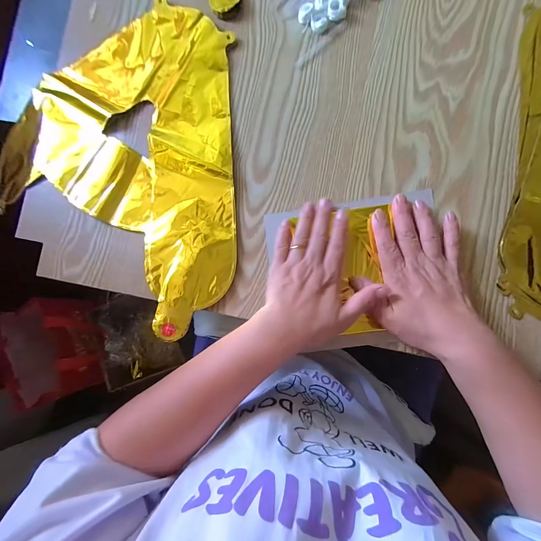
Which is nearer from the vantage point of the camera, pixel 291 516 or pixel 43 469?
pixel 291 516

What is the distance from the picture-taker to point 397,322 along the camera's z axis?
26.6 centimetres

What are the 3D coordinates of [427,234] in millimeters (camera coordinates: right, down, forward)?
(168, -37, 290)

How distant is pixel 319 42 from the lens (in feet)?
1.18

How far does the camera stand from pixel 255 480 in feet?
0.58

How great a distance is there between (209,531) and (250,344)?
0.13m

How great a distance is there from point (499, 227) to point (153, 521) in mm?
412

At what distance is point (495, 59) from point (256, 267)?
36.6 centimetres

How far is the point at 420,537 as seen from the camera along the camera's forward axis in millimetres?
157

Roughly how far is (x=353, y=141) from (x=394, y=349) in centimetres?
24.5

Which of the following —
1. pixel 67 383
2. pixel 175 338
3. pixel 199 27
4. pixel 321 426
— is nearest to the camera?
pixel 321 426

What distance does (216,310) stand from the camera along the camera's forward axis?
0.32 metres

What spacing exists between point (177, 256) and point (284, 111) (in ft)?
0.72

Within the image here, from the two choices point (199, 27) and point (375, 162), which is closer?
point (375, 162)

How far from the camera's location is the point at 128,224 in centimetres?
35.4

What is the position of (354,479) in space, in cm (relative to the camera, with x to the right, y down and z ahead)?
(6.3, 15.5, 19.1)

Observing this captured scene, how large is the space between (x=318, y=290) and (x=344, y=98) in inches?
9.52

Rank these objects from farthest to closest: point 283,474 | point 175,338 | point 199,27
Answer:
point 199,27, point 175,338, point 283,474

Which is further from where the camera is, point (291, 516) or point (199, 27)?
point (199, 27)

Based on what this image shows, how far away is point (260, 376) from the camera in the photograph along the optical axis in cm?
26.3

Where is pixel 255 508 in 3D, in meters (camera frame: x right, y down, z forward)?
(-0.009, 0.145, 0.158)

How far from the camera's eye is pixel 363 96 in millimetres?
342

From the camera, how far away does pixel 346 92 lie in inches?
13.60
